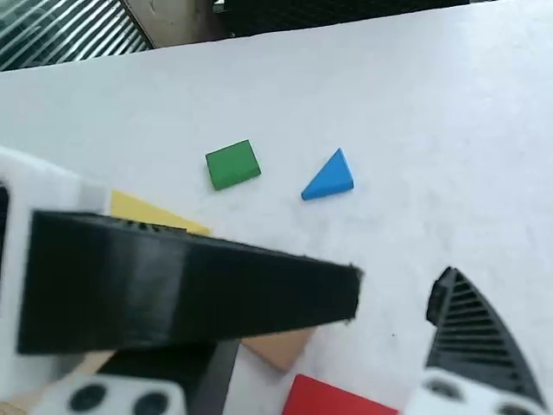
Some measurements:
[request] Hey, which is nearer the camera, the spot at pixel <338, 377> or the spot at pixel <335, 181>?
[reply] The spot at pixel <338, 377>
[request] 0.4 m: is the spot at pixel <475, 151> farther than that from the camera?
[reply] No
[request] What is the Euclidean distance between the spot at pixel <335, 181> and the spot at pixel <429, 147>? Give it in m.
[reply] 0.068 m
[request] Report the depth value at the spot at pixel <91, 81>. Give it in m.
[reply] 0.449 m
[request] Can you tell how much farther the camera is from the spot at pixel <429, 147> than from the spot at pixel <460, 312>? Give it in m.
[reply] 0.161 m
